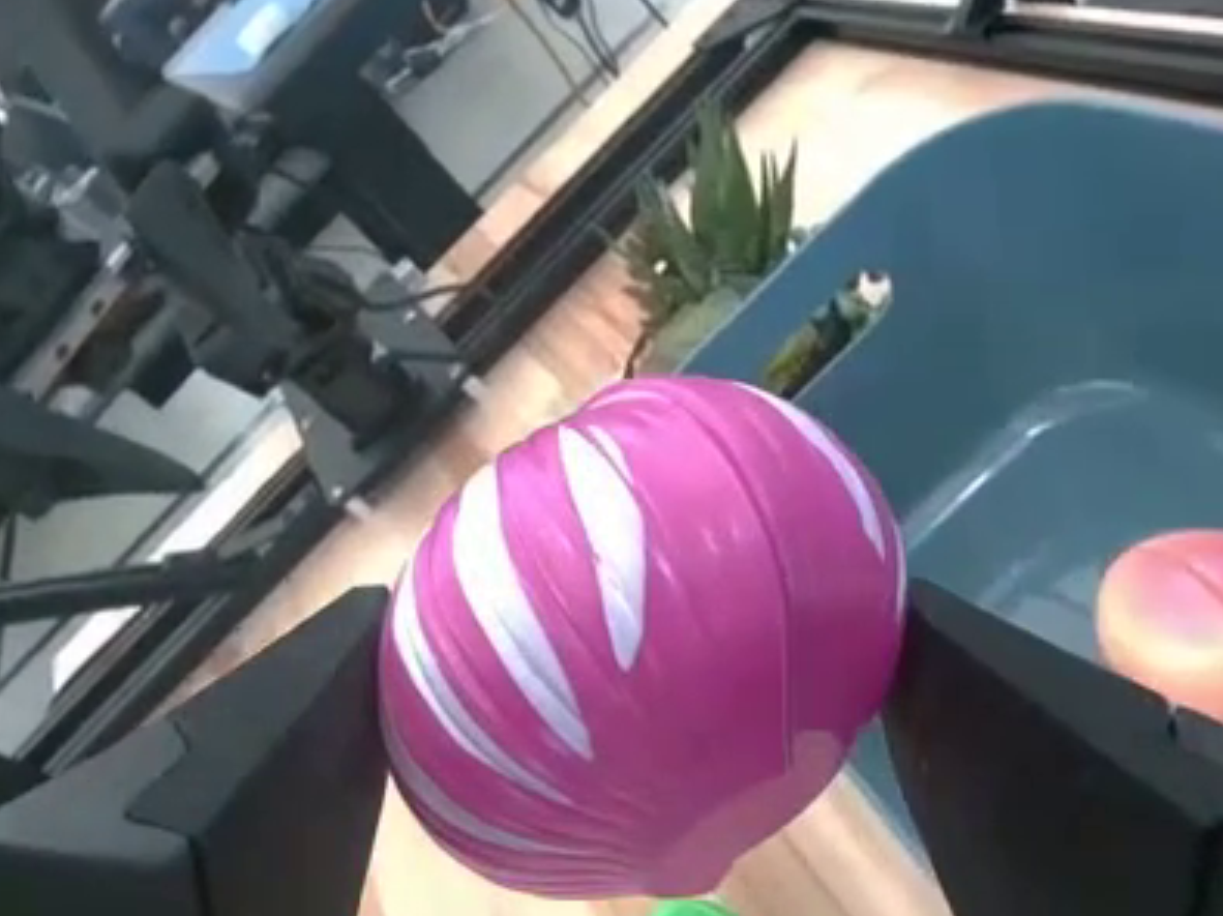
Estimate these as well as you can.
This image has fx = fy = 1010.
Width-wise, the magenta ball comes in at 5.1 centimetres.
